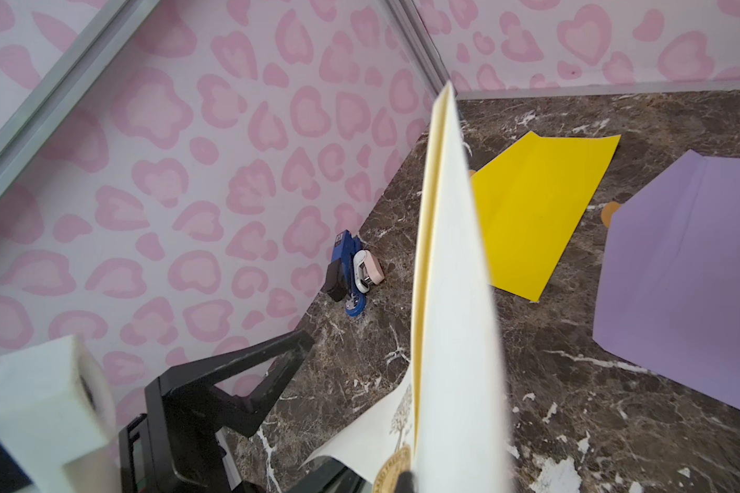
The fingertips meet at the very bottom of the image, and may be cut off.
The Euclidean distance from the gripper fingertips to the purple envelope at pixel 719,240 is 14.7 in.
